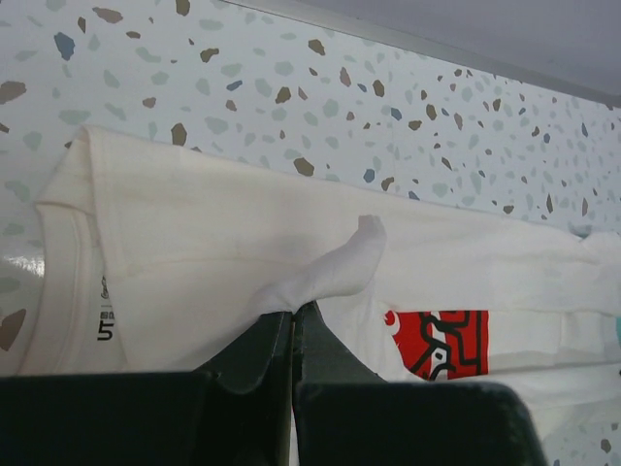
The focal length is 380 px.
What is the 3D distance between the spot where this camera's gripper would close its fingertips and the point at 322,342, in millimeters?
57

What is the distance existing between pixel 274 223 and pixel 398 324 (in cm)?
15.8

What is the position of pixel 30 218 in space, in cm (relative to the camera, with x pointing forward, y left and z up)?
(26.3, 20.1, 1.2)

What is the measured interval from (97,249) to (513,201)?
0.449 meters

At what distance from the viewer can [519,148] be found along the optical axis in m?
0.480

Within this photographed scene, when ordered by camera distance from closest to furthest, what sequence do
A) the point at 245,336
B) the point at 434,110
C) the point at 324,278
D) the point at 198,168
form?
the point at 245,336 → the point at 324,278 → the point at 198,168 → the point at 434,110

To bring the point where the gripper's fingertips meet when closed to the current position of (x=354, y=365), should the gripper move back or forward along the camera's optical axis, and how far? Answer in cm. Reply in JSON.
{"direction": "back", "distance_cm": 7.0}

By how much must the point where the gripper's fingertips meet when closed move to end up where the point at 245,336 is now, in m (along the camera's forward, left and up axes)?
(-0.052, 0.010, -0.001)

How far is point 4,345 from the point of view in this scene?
0.248m

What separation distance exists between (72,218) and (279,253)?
0.160 m

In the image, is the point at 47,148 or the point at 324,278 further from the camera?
the point at 47,148

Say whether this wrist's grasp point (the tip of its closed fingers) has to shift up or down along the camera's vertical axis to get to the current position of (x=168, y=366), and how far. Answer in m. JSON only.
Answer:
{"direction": "down", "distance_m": 0.075}

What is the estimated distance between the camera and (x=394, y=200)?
0.390 meters

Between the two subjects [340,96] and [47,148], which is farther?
[340,96]

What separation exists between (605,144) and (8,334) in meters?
0.740

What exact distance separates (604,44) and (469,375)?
17.53 inches

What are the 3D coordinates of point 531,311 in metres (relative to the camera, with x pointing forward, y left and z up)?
(0.452, -0.258, -0.090)

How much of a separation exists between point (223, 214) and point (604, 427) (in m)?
0.540

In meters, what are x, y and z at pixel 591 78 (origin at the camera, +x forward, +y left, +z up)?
(0.551, -0.405, 0.233)

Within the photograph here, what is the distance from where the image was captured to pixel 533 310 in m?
0.452

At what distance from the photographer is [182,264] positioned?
300 mm

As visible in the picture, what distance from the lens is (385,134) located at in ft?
1.302

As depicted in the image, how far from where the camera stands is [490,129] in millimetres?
462

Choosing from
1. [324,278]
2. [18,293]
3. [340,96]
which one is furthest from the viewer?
[340,96]

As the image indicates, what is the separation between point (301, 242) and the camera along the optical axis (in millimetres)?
343

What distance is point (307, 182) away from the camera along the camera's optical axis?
35.3 centimetres

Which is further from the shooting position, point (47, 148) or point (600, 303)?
point (600, 303)
